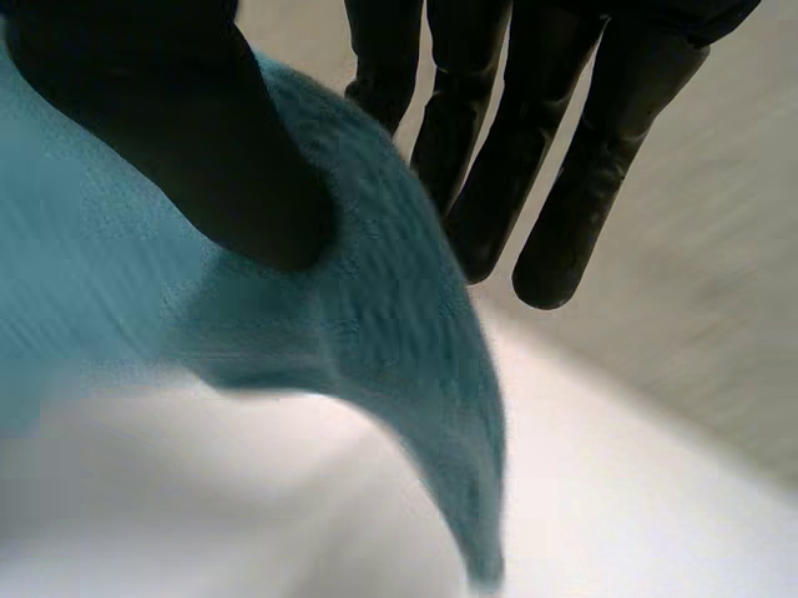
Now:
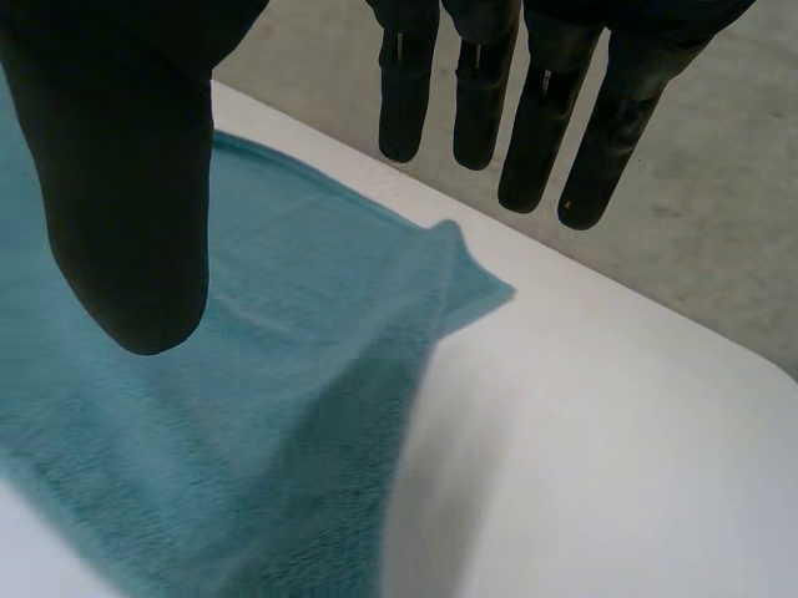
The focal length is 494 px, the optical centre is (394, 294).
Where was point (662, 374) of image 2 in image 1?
[728, 532]
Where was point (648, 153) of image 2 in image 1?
[700, 266]
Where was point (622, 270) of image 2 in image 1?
[668, 390]
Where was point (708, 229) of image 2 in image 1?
[769, 353]
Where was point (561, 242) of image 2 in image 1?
[599, 352]
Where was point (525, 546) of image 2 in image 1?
out of view
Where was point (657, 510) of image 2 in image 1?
out of view
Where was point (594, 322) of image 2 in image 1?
[640, 454]
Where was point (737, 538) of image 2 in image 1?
out of view
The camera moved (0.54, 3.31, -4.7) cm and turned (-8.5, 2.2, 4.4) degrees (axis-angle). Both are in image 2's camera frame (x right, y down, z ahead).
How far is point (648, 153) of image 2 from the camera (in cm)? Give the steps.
In image 1: (700, 266)
Lens distortion: small
Corrected for the turn = (700, 266) rotated by (8.5, -2.2, -4.4) degrees = (675, 170)
Shift in x = 675 - 648 = 27 px
Pixels from centre = 675 - 394 = 281 px
Depth = (focal length · move right - pixels from centre · move ahead) / shift = (494 · 0.54 - 281 · (-4.7)) / 27 = (266.76 - (-1320.7)) / 27 = 1587.46 / 27 = 58.8 cm
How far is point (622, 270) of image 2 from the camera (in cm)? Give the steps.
In image 1: (668, 390)
Lens distortion: small
Corrected for the turn = (668, 390) rotated by (8.5, -2.2, -4.4) degrees = (644, 295)
Shift in y = 295 - 270 = 25 px
Pixels from centre = 295 - 294 = 1 px
Depth = (focal length · move down - pixels from centre · move ahead) / shift = (494 · 3.31 - 1 · (-4.7)) / 25 = (1635.14 - (-4.7)) / 25 = 1639.84 / 25 = 65.6 cm
